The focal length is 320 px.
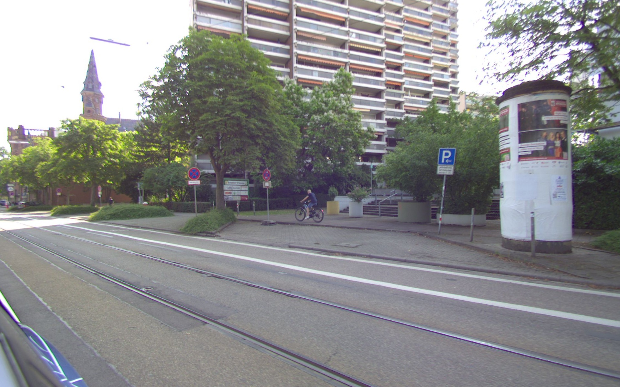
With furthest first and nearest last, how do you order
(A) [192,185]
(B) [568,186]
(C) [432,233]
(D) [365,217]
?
(A) [192,185]
(D) [365,217]
(C) [432,233]
(B) [568,186]

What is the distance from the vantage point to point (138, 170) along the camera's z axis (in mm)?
37938

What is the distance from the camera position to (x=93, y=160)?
112 feet

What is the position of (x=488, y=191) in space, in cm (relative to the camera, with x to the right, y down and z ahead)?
(771, -4, 1355)

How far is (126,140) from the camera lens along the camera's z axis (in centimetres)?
3946

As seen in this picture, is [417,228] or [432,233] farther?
[417,228]

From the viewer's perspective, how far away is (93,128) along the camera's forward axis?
111 ft

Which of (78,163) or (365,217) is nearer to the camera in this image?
(365,217)

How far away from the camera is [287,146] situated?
17265 mm

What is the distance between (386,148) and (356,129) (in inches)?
632

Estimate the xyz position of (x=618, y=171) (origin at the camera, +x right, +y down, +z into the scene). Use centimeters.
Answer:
(682, -43, 701)

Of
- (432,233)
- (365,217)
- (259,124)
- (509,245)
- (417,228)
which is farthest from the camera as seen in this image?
(365,217)

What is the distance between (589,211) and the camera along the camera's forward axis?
725cm

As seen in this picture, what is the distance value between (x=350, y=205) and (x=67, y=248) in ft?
51.3

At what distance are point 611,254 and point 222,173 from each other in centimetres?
3365

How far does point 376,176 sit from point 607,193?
25647 millimetres

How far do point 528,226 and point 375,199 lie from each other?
799 centimetres

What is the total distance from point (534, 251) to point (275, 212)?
73.3ft

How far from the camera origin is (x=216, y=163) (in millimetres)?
36191

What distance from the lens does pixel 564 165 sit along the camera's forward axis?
7.70 m

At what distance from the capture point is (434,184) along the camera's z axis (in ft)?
48.5

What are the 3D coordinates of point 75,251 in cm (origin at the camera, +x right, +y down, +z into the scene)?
(-735, 182, 1028)

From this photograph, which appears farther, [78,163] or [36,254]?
[78,163]
